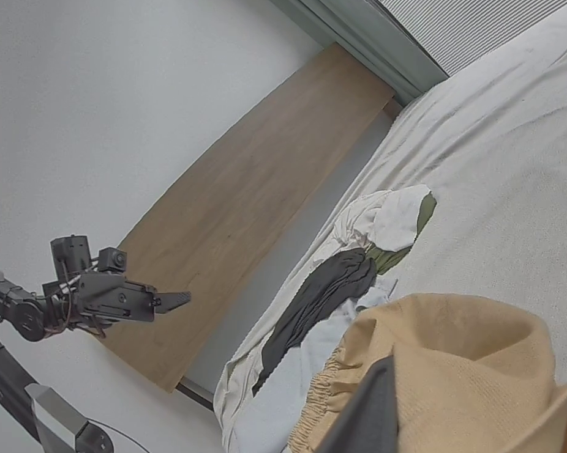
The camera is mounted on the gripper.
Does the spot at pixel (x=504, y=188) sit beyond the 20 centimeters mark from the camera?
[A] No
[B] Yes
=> B
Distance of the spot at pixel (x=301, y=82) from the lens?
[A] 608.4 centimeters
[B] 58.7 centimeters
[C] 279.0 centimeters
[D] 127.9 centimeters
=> D
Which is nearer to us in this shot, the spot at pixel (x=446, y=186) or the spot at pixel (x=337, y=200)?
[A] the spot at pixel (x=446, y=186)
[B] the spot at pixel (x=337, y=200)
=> A
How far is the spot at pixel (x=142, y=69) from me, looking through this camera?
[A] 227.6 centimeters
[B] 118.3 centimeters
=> B
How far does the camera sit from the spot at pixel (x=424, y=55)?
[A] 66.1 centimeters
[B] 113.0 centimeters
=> B
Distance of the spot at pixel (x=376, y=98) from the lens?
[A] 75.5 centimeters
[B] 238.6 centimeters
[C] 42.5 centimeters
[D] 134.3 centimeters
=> D
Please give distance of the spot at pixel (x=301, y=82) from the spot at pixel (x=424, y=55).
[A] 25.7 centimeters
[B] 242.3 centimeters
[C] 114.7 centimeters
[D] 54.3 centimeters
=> D
